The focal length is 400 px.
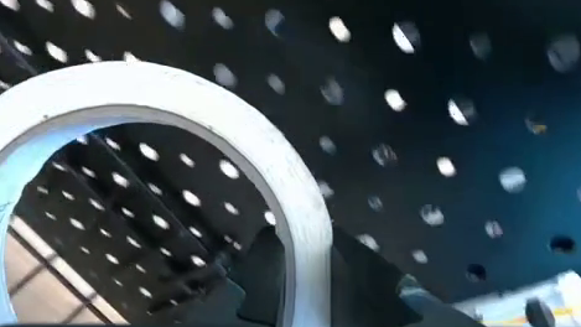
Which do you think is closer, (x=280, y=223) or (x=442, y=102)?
(x=280, y=223)

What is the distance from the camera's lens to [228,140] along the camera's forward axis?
9.5 cm

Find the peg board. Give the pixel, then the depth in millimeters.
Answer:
(463, 83), 114 millimeters

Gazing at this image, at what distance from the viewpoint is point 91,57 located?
0.152 metres

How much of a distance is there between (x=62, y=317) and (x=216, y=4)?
0.205m

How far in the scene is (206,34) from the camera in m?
0.132

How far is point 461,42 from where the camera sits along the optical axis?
109mm

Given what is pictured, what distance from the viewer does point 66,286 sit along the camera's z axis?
0.228 meters

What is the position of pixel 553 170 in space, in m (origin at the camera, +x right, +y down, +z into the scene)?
(0.075, 0.002, 0.118)

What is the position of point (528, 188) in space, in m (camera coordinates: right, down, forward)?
(0.071, 0.008, 0.123)

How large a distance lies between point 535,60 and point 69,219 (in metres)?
0.213

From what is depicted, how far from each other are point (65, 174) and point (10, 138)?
106 millimetres

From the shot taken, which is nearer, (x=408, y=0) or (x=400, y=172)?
(x=408, y=0)

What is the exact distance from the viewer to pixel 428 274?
150 millimetres

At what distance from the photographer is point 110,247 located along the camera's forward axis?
0.673 feet

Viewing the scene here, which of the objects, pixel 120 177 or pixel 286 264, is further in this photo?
pixel 120 177

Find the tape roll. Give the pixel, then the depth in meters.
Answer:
(117, 214), 0.190 meters

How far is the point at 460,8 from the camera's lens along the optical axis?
106mm

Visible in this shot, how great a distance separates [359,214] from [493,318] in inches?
2.50
